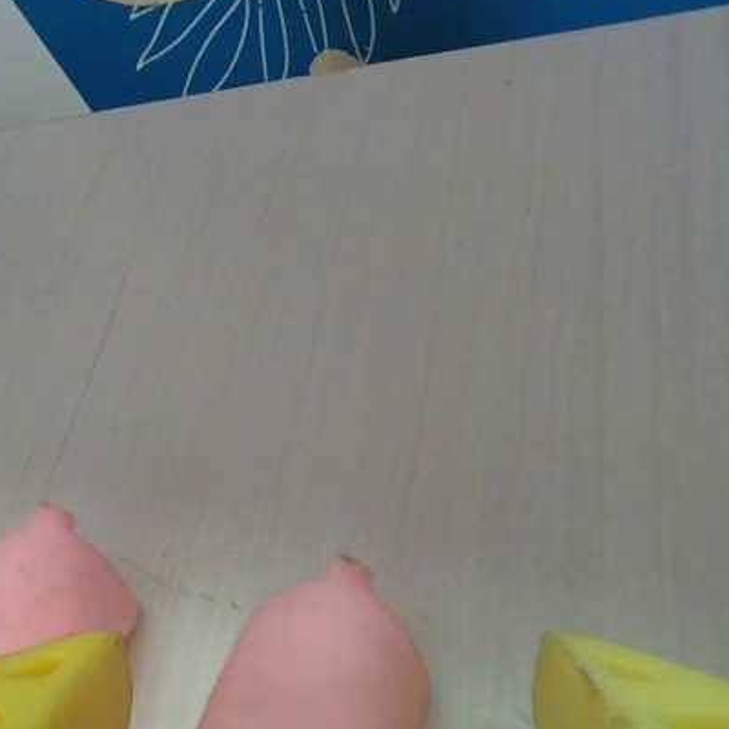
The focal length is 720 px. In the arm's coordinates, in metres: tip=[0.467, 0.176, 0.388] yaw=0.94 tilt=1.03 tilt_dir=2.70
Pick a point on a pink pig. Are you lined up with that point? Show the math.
Pink pig: at (308, 724)
Where the gripper would land if lowered vertically: (333, 668)
Offset right in the image ≈ -0.002 m
Offset up in the image ≈ -0.007 m
Image right, in the arm's axes = (cos(yaw), sin(yaw)) = (cos(0.94), sin(0.94)) = (0.590, 0.808)
Image up, in the arm's axes = (-sin(yaw), cos(yaw)) = (-0.808, 0.590)
Move = offset right × image right + offset up × image up = -0.002 × (0.590, 0.808) + (-0.007) × (-0.808, 0.590) = (0.004, -0.006) m
New position = tip + move = (0.467, 0.176) + (0.004, -0.006) = (0.471, 0.170) m
Length of the move = √(0.004² + (-0.006)²) = 0.007 m
Lined up (within 0.02 m)? 0.007 < 0.02, so yes
